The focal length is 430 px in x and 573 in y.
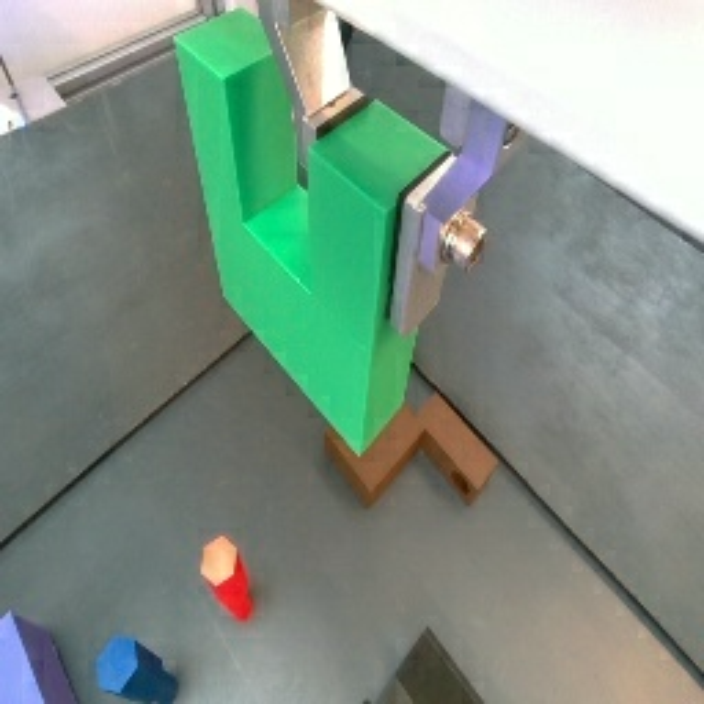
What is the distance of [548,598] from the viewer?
0.358 m

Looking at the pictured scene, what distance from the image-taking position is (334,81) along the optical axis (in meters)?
0.138

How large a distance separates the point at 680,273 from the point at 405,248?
0.723 feet

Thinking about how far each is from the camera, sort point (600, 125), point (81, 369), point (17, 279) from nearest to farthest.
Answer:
point (600, 125), point (17, 279), point (81, 369)

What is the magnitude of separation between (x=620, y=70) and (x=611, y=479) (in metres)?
0.335

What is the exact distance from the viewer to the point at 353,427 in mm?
189

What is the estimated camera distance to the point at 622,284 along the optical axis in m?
0.276

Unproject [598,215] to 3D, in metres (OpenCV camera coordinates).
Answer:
(0.163, -0.067, 0.274)

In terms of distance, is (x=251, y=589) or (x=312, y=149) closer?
(x=312, y=149)

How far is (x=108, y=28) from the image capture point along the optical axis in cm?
73.5

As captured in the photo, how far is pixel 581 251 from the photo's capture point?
0.289 m

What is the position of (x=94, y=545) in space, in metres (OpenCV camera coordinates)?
(-0.210, 0.121, 0.360)

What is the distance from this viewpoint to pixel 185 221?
1.359 ft

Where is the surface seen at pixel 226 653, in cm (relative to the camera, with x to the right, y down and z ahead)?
(-9.0, 17.2, 32.9)

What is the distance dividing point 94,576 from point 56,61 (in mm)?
666

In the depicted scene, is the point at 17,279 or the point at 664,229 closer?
the point at 664,229

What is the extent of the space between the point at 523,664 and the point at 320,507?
0.616 ft

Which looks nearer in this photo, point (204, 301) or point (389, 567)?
point (389, 567)

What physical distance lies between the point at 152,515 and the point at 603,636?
385 millimetres

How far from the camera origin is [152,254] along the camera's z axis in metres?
0.400

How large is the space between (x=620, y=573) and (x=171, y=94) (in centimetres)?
50.3

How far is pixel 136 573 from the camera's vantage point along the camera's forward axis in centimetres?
35.2

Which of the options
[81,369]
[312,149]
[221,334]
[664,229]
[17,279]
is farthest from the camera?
[221,334]
